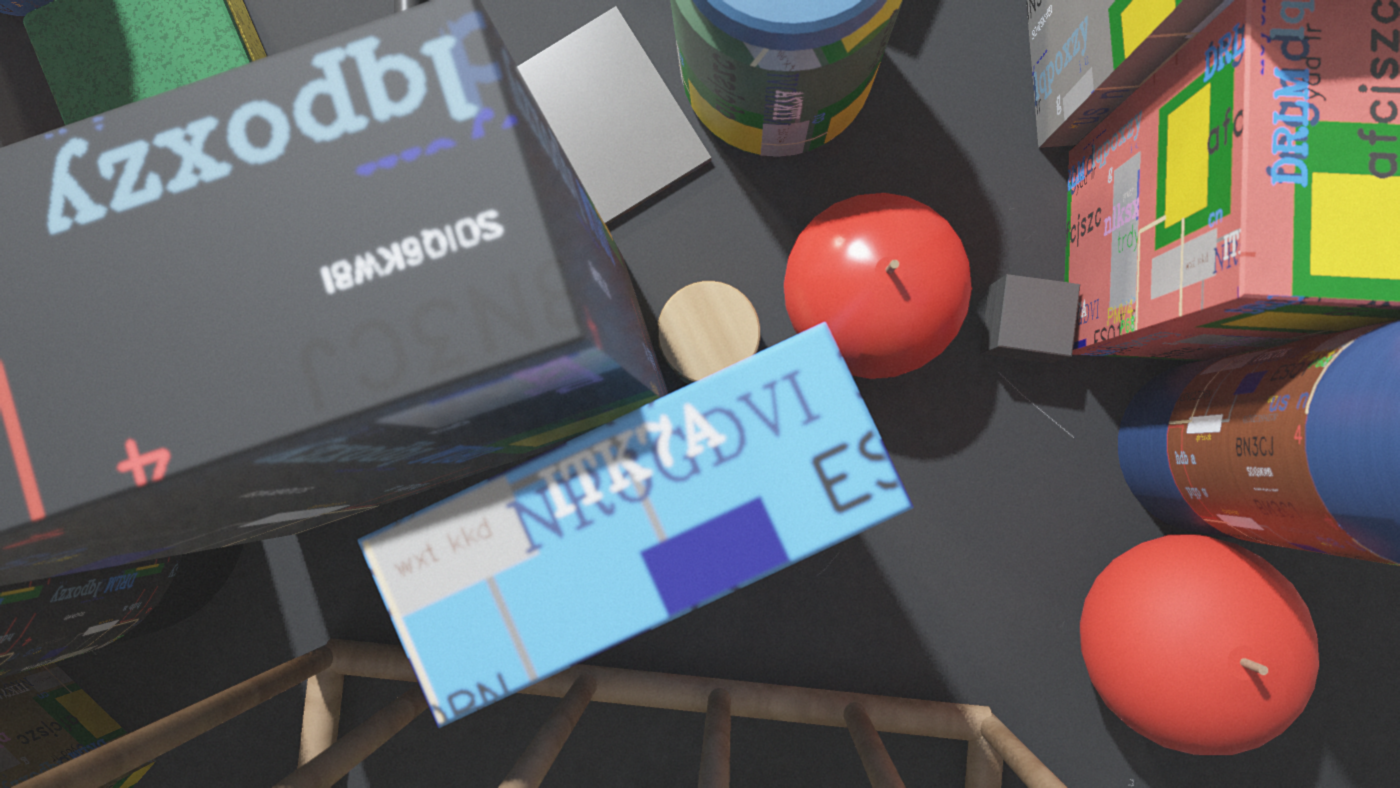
* **the surface at x=76, y=762 camera distance:** 21.2 cm.
* **the tile @ x=613, y=115 camera distance:** 35.9 cm.
* **the box @ x=634, y=524 camera distance:** 16.7 cm.
* **the cylinder @ x=707, y=330 camera distance:** 32.4 cm.
* **the surface at x=1165, y=377 camera distance:** 33.7 cm.
* **the cube @ x=1030, y=319 camera distance:** 32.8 cm.
* **the surface at x=221, y=533 distance to camera:** 26.1 cm.
